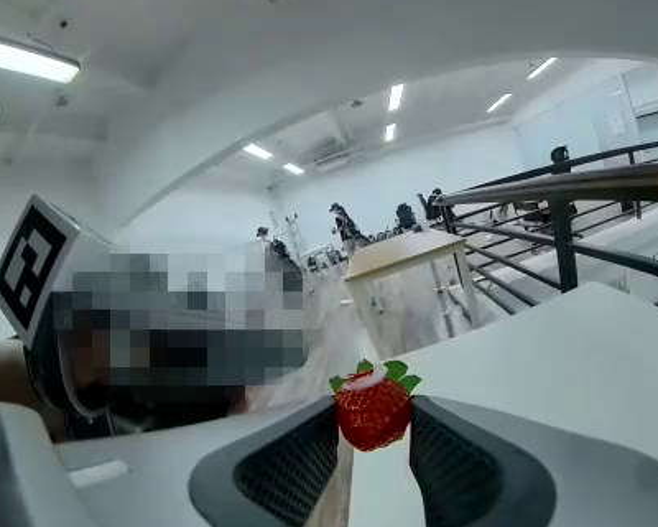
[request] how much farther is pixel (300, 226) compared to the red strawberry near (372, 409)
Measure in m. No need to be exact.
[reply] 6.0m.
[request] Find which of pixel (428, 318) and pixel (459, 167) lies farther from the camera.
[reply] Pixel (459, 167).
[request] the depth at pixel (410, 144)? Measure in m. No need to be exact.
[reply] 5.1m.
